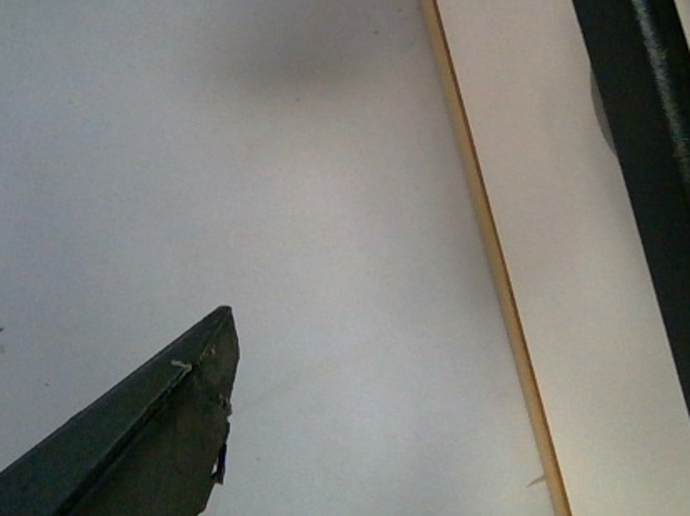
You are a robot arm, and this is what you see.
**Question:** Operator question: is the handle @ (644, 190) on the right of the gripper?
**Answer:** Yes

